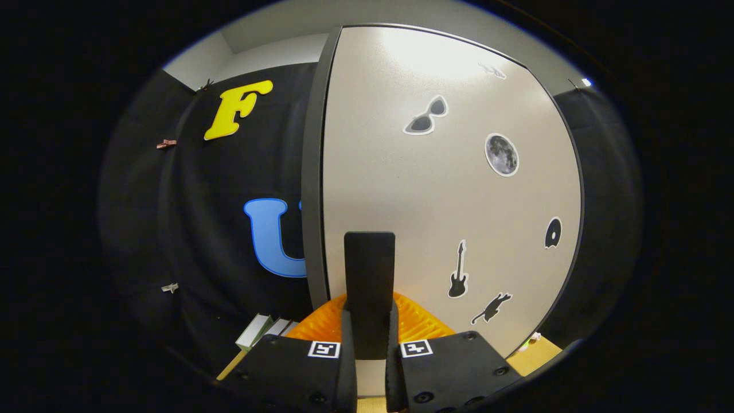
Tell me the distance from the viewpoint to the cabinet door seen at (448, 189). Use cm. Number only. 14.7
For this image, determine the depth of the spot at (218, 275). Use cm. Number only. 49.0
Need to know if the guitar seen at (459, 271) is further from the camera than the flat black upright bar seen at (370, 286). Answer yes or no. yes
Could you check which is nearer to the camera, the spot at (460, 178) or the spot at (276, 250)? spot at (460, 178)
